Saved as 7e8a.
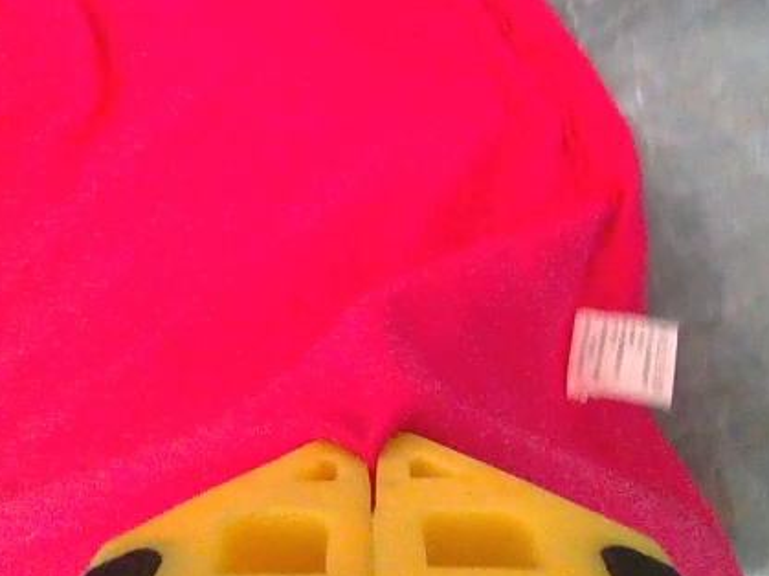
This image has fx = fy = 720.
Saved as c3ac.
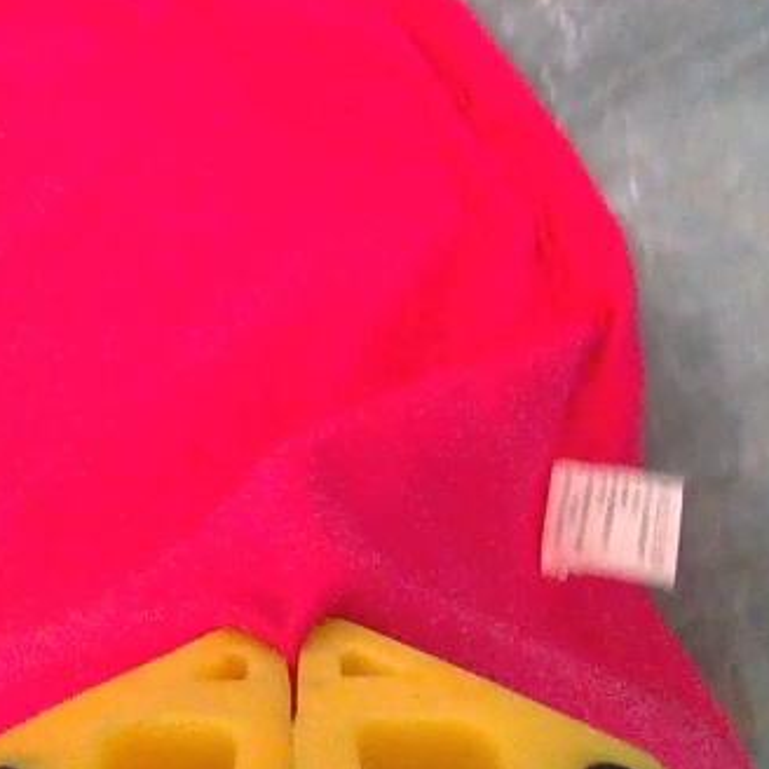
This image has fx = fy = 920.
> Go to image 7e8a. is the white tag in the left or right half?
Right.
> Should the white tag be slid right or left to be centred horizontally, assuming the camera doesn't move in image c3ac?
Left.
